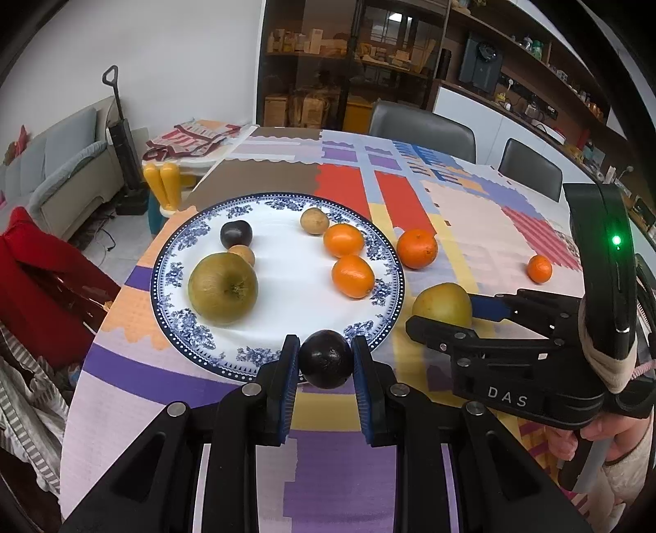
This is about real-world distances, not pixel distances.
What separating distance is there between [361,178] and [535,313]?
1.019 feet

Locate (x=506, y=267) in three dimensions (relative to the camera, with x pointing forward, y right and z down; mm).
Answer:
(267, 237, -14)

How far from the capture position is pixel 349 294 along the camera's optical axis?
7.50 inches

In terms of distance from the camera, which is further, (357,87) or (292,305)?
(357,87)

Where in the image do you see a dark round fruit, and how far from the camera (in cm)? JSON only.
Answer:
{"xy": [326, 359], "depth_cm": 10.3}

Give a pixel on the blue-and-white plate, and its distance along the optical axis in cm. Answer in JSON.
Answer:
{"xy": [386, 263], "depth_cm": 22.1}

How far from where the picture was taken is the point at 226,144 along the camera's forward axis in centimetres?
103.9

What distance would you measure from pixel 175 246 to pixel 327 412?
190 millimetres

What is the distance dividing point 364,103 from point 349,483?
1.36 meters

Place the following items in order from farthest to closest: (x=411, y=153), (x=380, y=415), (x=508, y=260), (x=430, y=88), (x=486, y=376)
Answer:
(x=430, y=88), (x=411, y=153), (x=508, y=260), (x=486, y=376), (x=380, y=415)

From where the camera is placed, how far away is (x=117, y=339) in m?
0.14

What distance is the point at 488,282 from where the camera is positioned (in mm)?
242

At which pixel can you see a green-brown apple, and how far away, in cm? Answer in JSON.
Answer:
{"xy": [222, 289], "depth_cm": 14.3}

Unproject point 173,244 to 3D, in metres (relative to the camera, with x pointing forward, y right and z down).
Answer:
(0.202, -0.140, -0.032)

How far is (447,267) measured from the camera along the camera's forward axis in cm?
24.8

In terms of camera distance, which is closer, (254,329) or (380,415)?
(380,415)

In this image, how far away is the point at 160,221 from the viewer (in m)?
1.15

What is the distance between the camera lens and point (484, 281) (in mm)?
242

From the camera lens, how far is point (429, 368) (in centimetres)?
16.8

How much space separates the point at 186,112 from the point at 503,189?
68.04 inches
